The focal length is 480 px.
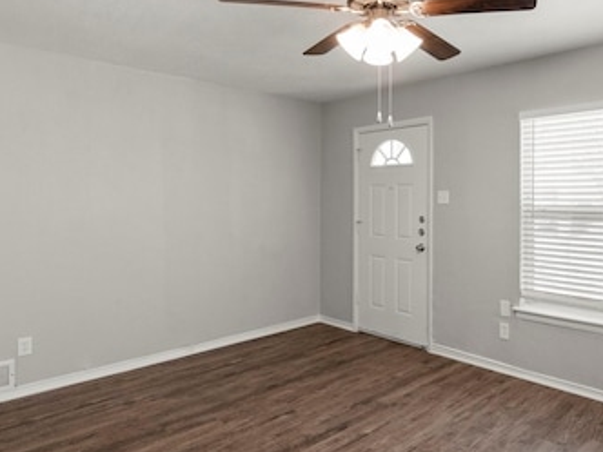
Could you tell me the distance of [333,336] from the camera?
15.7ft

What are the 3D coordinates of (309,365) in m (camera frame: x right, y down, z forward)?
(0.12, 1.14, 4.03)

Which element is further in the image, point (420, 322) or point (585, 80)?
point (420, 322)

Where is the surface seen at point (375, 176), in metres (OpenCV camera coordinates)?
(0.77, -0.49, 4.67)

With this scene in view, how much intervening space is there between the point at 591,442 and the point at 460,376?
1166 mm

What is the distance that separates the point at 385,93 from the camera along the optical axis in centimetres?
447

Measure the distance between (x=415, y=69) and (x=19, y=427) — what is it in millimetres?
3592

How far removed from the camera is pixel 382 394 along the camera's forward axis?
334 centimetres

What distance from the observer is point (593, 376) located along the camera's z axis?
9.72 ft

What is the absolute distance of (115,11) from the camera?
2.91 meters

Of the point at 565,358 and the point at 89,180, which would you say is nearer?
the point at 565,358

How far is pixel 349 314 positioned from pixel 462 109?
2.42 metres

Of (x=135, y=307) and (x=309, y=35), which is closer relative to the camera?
(x=309, y=35)

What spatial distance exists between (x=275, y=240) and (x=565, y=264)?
2845 mm

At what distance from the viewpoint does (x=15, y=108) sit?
147 inches

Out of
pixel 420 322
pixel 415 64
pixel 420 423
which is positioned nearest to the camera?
pixel 420 423

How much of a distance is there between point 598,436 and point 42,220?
395cm

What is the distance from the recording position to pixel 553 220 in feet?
10.5

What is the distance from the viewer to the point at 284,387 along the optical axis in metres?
3.62

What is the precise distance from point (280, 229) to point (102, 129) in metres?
1.82

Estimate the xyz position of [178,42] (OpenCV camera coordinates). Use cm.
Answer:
(-76, -123, 338)

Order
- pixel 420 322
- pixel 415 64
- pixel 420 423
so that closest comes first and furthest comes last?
pixel 420 423
pixel 415 64
pixel 420 322

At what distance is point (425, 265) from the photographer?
13.7ft
